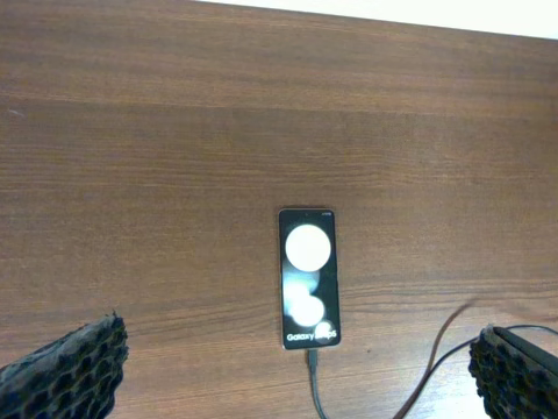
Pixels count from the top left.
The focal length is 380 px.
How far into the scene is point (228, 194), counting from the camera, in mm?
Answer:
Roughly 464 millimetres.
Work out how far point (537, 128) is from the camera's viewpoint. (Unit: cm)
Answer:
Roughly 56.5 centimetres.
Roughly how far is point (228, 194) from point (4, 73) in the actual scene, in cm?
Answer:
Roughly 28.4 centimetres.
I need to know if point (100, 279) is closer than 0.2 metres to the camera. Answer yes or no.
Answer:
No.
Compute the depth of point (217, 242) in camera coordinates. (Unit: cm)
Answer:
Roughly 45.1 centimetres.
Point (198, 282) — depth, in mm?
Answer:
Roughly 439 millimetres.
